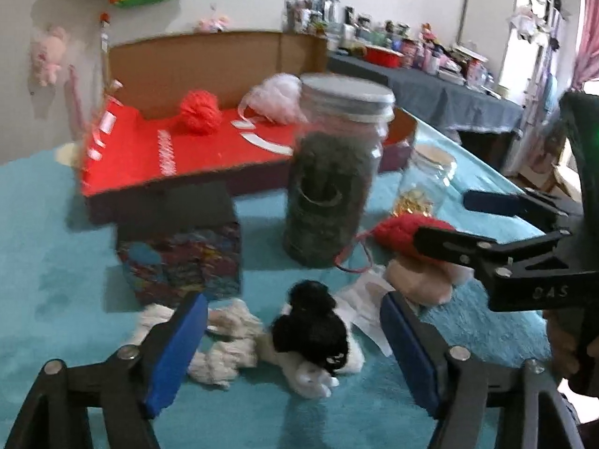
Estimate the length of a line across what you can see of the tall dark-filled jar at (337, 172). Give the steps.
True span ≈ 5.1 cm
Edges: (290, 167), (373, 177)
Apparent span = sqrt((373 - 290)^2 + (177 - 167)^2) = 84 px
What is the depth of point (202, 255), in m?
0.148
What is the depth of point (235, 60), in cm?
40.4
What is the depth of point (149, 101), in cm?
38.3
